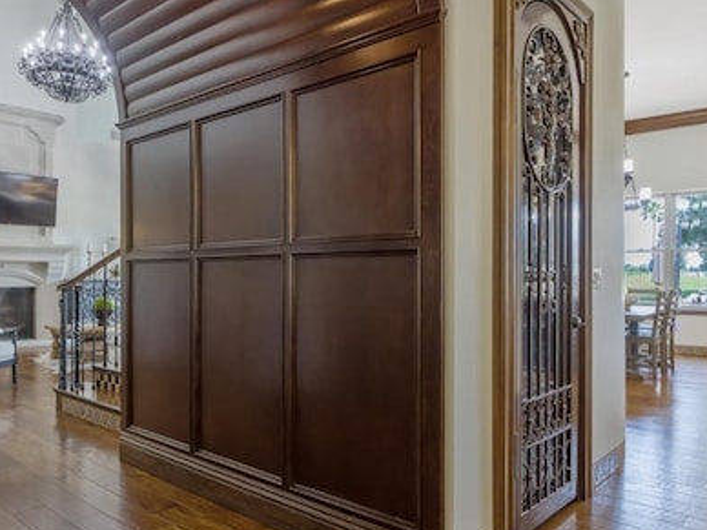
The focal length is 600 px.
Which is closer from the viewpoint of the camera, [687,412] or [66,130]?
[687,412]

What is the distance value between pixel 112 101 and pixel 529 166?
9.55 m

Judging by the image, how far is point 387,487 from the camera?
2.32m

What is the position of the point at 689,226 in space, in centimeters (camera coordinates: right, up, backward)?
(498, 56, -915)

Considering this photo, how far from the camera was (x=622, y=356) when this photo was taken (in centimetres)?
372

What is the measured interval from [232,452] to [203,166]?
4.89 ft

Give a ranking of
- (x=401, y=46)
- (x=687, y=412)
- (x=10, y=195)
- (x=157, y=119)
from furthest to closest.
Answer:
(x=10, y=195)
(x=687, y=412)
(x=157, y=119)
(x=401, y=46)

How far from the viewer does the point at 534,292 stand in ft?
8.85

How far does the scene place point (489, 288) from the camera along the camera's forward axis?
7.83 ft

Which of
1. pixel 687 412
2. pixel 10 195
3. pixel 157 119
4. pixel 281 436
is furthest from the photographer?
pixel 10 195

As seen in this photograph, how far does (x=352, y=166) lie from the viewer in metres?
2.48

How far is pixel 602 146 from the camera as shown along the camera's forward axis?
344 cm

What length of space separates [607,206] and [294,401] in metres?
2.15

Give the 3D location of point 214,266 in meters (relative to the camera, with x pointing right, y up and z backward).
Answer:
(-0.73, -0.01, -3.11)

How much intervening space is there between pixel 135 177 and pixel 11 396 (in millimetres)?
3256

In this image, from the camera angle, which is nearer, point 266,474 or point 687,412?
point 266,474

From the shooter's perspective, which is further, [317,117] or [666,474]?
[666,474]

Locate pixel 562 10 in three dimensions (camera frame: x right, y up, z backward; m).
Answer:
(0.99, 1.21, -2.96)

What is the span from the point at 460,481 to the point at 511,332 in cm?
62

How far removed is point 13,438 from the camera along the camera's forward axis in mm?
4133

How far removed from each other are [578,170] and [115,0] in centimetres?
260

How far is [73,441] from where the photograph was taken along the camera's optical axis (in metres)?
4.05

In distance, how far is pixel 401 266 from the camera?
2301 mm
